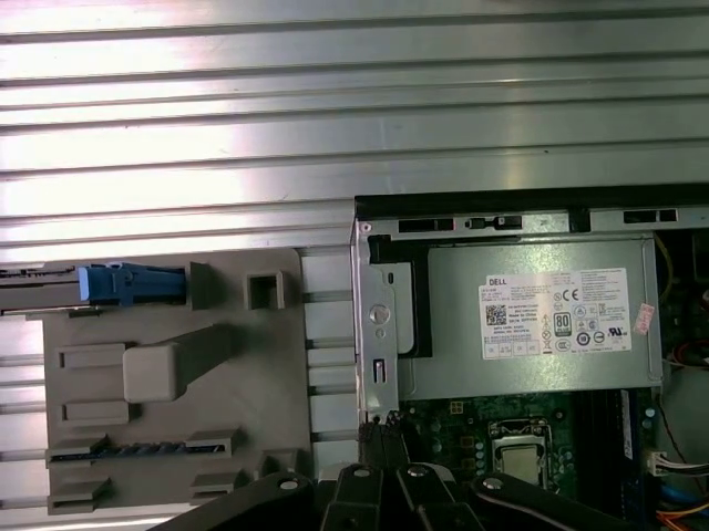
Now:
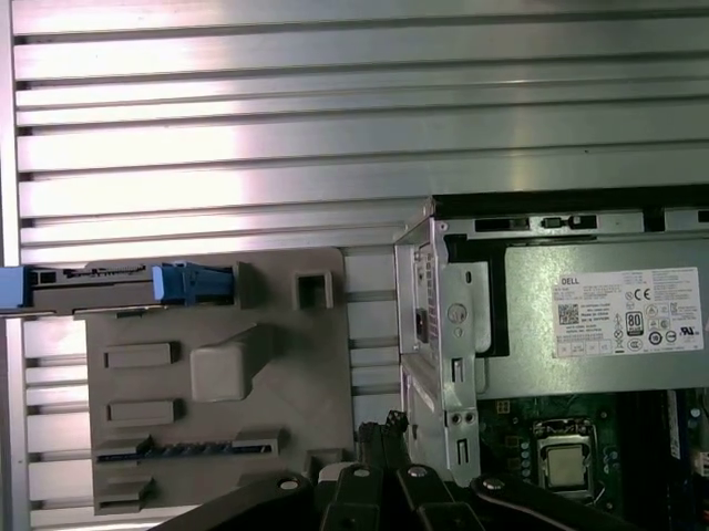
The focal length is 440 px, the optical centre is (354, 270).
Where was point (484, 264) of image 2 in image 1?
[407, 265]
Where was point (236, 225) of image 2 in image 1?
[198, 225]
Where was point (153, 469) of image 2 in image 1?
[108, 469]
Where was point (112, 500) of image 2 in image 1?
[65, 500]
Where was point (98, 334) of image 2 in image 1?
[54, 334]
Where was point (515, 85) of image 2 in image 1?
[474, 86]
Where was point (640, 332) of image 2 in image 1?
[569, 333]
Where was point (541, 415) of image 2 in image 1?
[496, 415]
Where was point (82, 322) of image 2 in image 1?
[38, 322]
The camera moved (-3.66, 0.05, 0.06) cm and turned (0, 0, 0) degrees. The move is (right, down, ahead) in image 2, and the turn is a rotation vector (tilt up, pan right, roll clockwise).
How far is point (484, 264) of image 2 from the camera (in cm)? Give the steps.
Same point in image 1: (407, 265)
Lens distortion: small
Corrected for the turn = (407, 265) rotated by (0, 0, 0) degrees = (407, 265)
Disparity in x = 407 - 484 = -77 px
Pixels from centre = 407 - 354 = 53 px
Depth = (focal length * move right - pixels from centre * move ahead) / disparity = (440 * (-3.66) - 53 * 0.06) / (-77) = (-1610.4 - 3.18) / (-77) = -1613.58 / (-77) = 21.0 cm
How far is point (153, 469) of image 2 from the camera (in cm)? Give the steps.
Same point in image 1: (108, 469)
Lens distortion: small
Corrected for the turn = (108, 469) rotated by (0, 0, 0) degrees = (108, 469)
Disparity in x = 108 - 153 = -45 px
Pixels from centre = 108 - 354 = -246 px
Depth = (focal length * move right - pixels from centre * move ahead) / disparity = (440 * (-3.66) - (-246) * 0.06) / (-45) = (-1610.4 - (-14.76)) / (-45) = -1595.64 / (-45) = 35.5 cm
